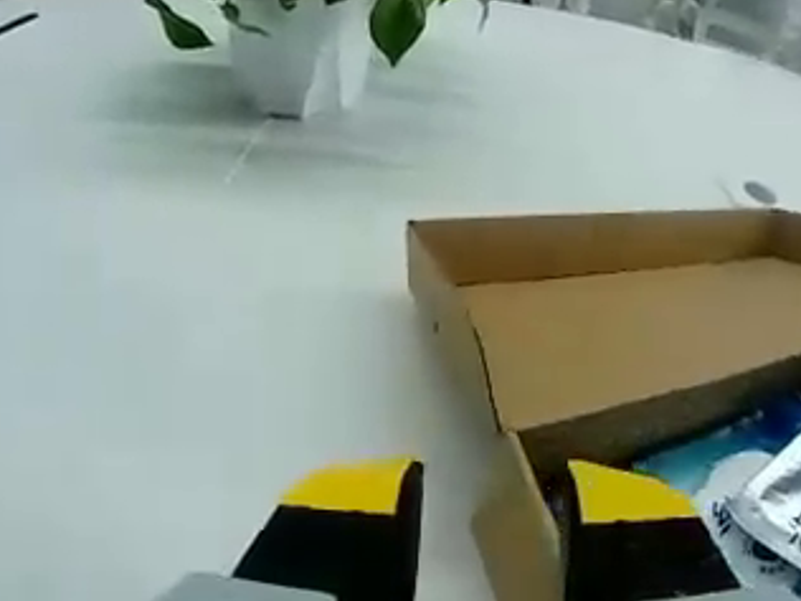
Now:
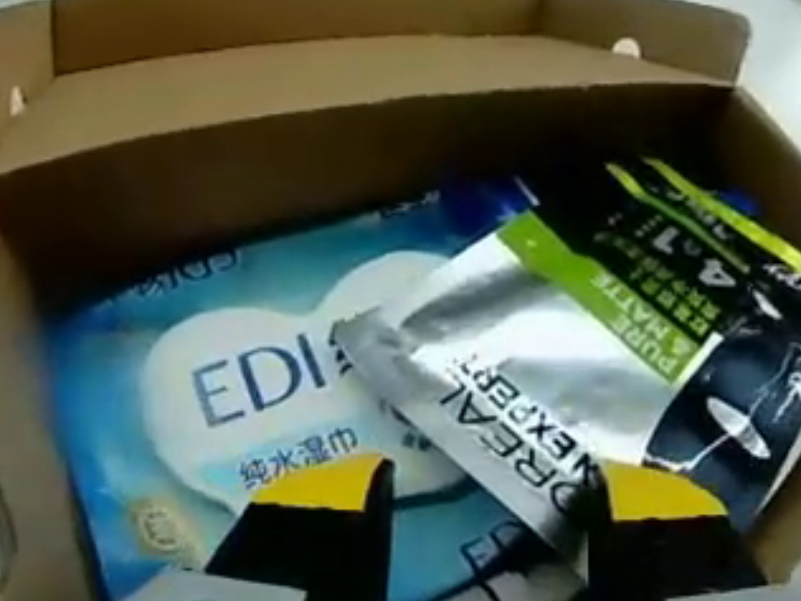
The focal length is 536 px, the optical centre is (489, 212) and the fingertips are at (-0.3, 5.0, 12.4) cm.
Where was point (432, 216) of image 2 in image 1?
[758, 427]
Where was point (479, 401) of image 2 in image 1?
out of view
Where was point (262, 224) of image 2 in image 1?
[665, 439]
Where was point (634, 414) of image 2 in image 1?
out of view
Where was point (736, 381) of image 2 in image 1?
out of view
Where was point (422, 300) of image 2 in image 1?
[768, 482]
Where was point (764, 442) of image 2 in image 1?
out of view
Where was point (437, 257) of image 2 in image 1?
[768, 454]
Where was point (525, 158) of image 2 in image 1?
out of view
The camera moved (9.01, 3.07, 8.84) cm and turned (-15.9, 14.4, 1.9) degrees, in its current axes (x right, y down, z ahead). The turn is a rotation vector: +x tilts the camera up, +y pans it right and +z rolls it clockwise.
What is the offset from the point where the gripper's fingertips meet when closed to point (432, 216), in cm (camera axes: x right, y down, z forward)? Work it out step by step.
Match in image 1: (758, 427)
Lens distortion: too large to triangulate
Depth ≈ 17.7 cm
Right of the camera = (x - centre x) × depth / focal length = (432 - 489) × 17.7 / 536 = -1.9 cm
Down from the camera = (y - centre y) × depth / focal length = (216 - 212) × 17.7 / 536 = 0.1 cm
From the fingertips = (right, down, depth) - fingertips = (-1.9, 0.1, 17.7) - (-0.3, 5.0, 12.4) = (-1.6, -4.9, 5.3) cm
Between the fingers? no
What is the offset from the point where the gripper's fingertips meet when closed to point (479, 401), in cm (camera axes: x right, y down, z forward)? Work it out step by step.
Match in image 1: out of view, so can't triangulate
Depth ≈ 13.1 cm
Right of the camera ≈ -0.3 cm
Down from the camera ≈ 4.8 cm
From the fingertips = (right, down, depth) - fingertips = (-0.3, 4.8, 13.1) - (-0.3, 5.0, 12.4) = (0.0, -0.2, 0.7) cm
Between the fingers? maybe
